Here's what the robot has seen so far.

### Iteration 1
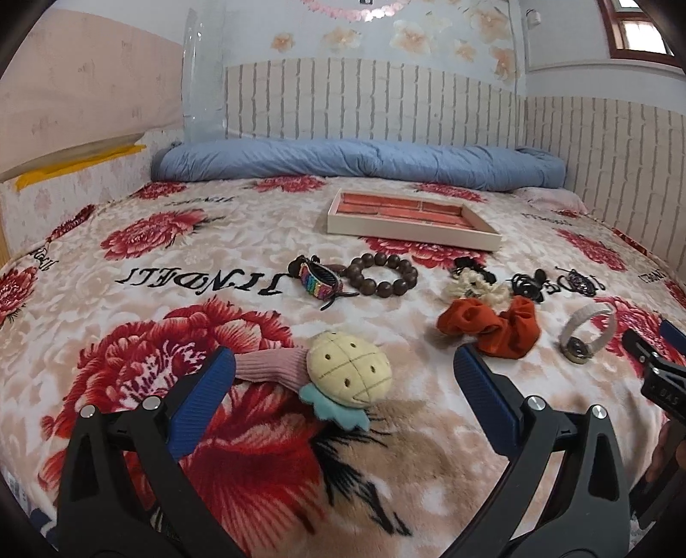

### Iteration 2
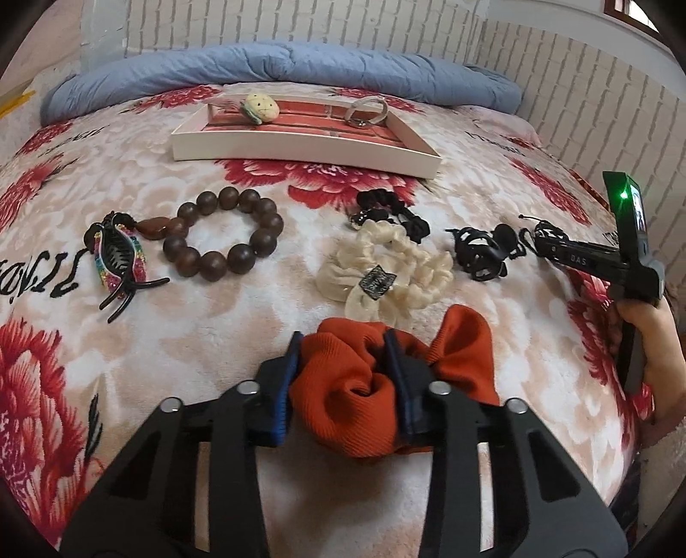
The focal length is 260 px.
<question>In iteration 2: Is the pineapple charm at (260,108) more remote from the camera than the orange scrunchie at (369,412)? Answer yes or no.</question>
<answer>Yes.</answer>
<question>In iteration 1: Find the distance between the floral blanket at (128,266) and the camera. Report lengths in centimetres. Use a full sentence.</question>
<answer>The range from the camera to the floral blanket at (128,266) is 33.2cm.</answer>
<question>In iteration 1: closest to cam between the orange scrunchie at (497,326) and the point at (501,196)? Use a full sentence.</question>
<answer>Between the orange scrunchie at (497,326) and the point at (501,196), the lens is nearest to the orange scrunchie at (497,326).</answer>
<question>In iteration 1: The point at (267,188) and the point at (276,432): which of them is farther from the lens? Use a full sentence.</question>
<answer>Of the point at (267,188) and the point at (276,432), the one with the larger depth is the point at (267,188).</answer>
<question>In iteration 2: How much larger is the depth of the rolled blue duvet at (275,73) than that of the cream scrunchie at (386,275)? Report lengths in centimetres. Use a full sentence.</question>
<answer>How much farther the rolled blue duvet at (275,73) is than the cream scrunchie at (386,275) from the camera: 47.9cm.</answer>
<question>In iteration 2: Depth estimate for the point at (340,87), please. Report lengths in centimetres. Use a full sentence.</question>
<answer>From where the picture was taken, the point at (340,87) is about 72.5cm away.</answer>
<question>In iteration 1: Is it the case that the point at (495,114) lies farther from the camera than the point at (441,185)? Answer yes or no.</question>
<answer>Yes.</answer>
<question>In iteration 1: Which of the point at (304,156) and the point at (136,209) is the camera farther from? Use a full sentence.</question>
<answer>Of the point at (304,156) and the point at (136,209), the one with the larger depth is the point at (304,156).</answer>
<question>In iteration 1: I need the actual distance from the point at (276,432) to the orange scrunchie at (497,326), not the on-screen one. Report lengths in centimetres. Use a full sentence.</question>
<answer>Measured point to point, the point at (276,432) and the orange scrunchie at (497,326) are 18.1cm apart.</answer>
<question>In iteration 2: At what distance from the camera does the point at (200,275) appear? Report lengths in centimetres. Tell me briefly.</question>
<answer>The camera is separated from the point at (200,275) by 15.6cm.</answer>
